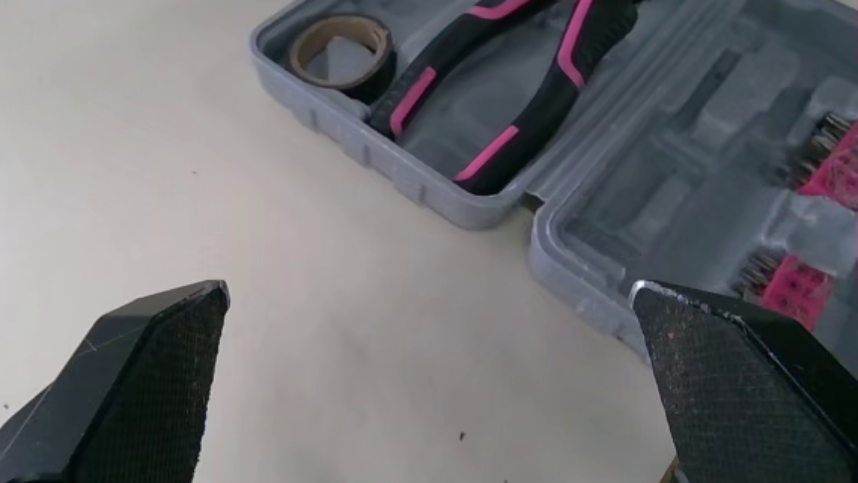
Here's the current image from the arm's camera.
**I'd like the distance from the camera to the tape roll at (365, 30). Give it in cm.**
23.7 centimeters.

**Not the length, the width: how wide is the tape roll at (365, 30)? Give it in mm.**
41 millimeters.

